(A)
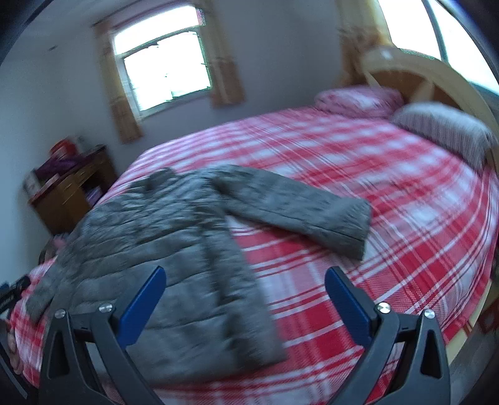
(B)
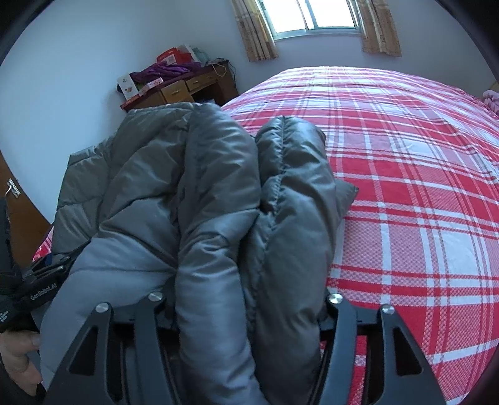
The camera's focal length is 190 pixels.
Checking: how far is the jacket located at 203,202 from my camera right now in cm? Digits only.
9.7

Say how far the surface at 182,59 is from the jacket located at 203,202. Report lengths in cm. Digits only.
223.4

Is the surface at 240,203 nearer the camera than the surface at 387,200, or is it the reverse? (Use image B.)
surface at 240,203

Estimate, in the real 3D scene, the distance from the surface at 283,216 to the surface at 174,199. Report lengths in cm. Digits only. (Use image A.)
26.0

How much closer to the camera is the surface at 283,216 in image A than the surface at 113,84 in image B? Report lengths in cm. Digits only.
86.3

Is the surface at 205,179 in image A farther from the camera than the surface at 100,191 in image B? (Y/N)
Y.

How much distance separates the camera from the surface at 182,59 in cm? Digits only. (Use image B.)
148.4

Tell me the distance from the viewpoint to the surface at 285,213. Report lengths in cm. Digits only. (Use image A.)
32.0

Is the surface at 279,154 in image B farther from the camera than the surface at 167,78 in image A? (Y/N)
N.

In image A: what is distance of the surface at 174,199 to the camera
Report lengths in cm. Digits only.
43.4

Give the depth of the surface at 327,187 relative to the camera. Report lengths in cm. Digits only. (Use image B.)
9.3

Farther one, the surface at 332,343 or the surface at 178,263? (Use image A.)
surface at 178,263

